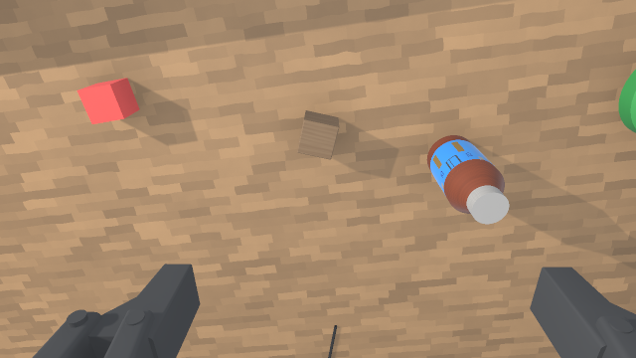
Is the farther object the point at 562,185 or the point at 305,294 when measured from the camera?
the point at 305,294

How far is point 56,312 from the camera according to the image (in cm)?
52.5

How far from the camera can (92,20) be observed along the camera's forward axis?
0.359 m

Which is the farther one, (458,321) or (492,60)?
(458,321)

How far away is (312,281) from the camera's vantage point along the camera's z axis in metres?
0.490

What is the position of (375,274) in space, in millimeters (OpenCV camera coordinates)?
(73, 123, 483)

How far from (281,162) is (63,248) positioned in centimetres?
30.8

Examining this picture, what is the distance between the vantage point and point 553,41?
35.7 cm

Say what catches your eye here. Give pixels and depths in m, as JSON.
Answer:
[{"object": "bottle", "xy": [468, 179], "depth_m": 0.325}, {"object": "cube", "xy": [108, 100], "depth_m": 0.358}, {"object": "block", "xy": [318, 134], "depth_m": 0.366}]

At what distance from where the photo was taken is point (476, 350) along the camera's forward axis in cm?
53.7

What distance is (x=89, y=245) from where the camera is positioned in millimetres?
473

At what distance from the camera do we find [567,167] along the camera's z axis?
41.3cm

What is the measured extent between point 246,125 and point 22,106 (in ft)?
0.781

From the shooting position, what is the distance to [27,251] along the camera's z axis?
1.574 feet

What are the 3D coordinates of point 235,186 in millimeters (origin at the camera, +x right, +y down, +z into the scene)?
(-96, 9, 433)

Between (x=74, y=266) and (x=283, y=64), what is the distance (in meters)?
0.381

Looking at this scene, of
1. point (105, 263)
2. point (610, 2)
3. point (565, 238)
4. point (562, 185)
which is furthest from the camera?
point (105, 263)

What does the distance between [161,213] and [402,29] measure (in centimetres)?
33.8
